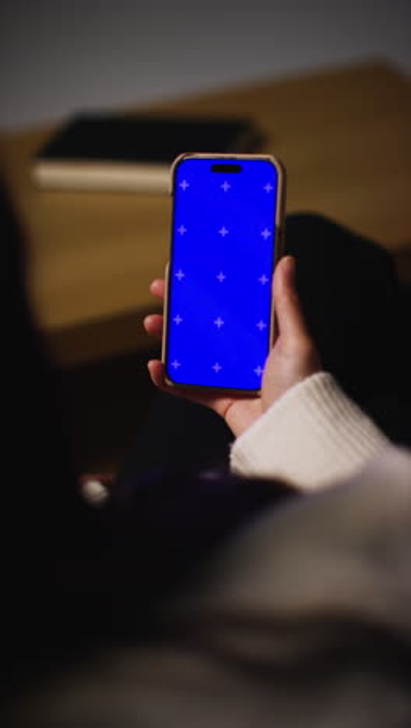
Q: Is the breadth of the smartphone smaller than 0.16 m? Answer in JSON.
A: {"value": true}
Q: How long is the dark book at (133, 150), as best you can tell, in m? No need to be exact. Answer in JSON.
A: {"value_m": 0.19}
Q: The smartphone or the dark book at (133, 150): which one is farther away from the camera? Answer in JSON.
A: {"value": "dark book"}
Q: What is the true length of the smartphone, not its size in pixels, in m? No need to be exact. Answer in JSON.
A: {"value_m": 0.15}
Q: The smartphone at (221, 269) is how far from the dark book at (133, 150), in m? No need to be exact. Answer in JSON.
A: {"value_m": 0.28}
